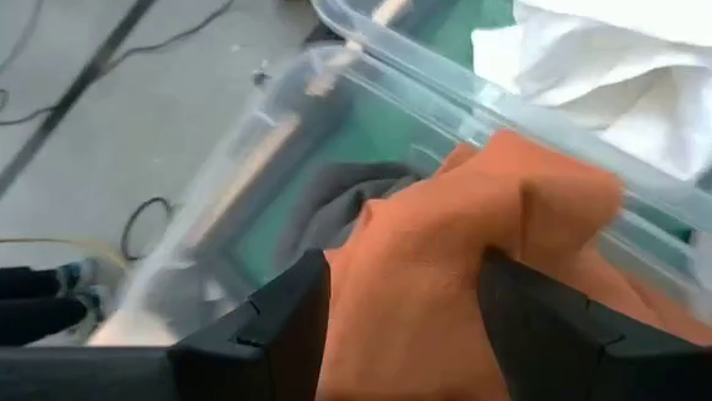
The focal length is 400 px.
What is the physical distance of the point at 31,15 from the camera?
1.648 m

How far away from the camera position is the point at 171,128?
1.408 metres

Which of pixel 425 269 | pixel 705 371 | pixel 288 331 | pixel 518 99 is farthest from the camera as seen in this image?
pixel 518 99

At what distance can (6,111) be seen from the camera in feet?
5.307

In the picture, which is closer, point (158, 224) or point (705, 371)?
point (705, 371)

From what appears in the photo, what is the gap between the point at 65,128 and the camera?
1531 mm

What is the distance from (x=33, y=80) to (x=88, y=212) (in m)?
0.632

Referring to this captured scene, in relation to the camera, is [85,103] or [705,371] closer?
[705,371]

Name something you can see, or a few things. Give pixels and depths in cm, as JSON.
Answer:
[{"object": "orange towel", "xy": [423, 223], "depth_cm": 10.7}]

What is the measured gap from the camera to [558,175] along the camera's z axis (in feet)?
0.324

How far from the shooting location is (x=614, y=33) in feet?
0.649

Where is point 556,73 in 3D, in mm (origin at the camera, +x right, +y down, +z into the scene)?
(123, -78, 239)

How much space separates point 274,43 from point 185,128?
430 millimetres

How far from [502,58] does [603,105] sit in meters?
0.084

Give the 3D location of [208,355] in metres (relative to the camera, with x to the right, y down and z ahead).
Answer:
(-0.015, 0.016, 0.041)

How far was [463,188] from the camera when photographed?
10.8cm

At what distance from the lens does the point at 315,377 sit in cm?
8.6

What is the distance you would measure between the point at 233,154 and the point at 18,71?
1.857 meters
